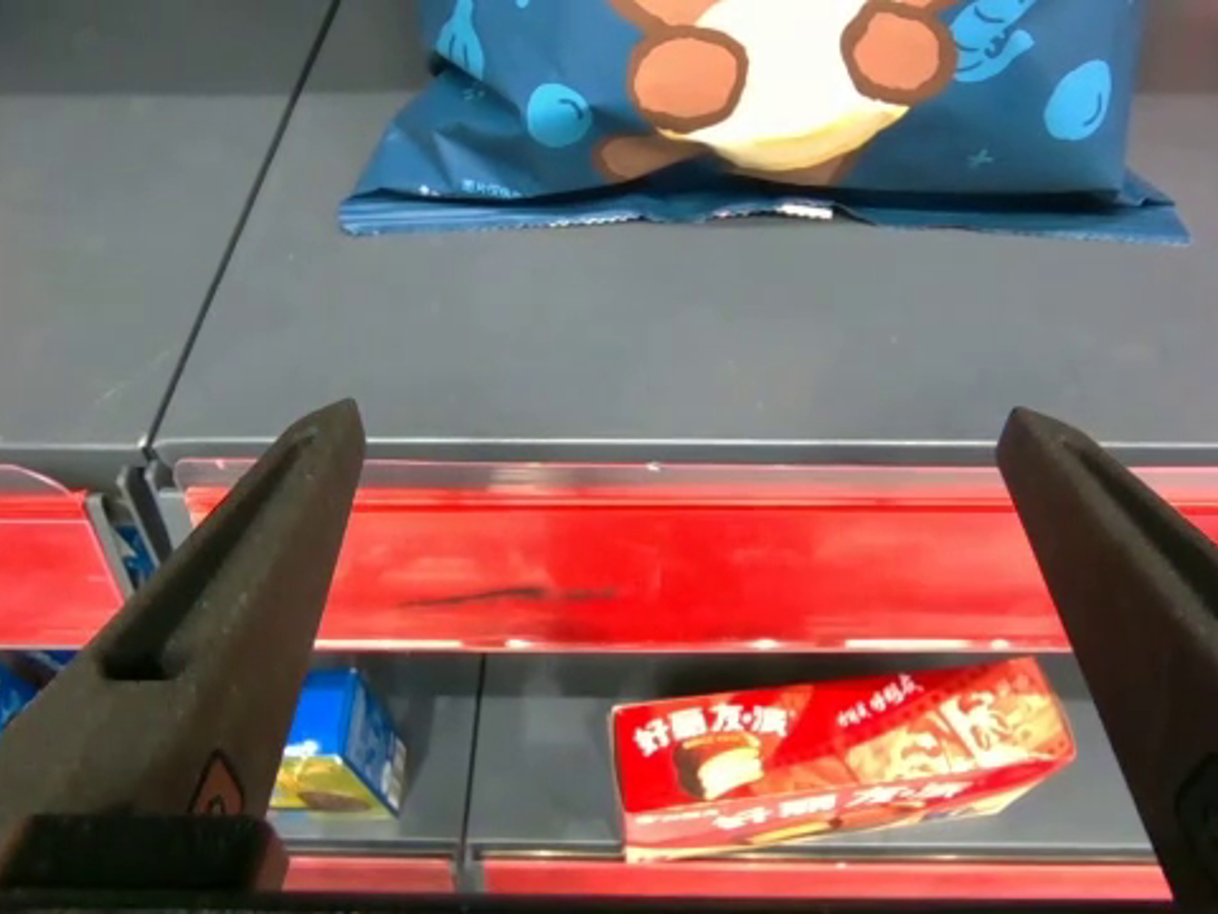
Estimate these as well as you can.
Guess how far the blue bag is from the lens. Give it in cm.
~17.8 cm
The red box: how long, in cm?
~24.1 cm
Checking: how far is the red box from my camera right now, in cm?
~43.3 cm
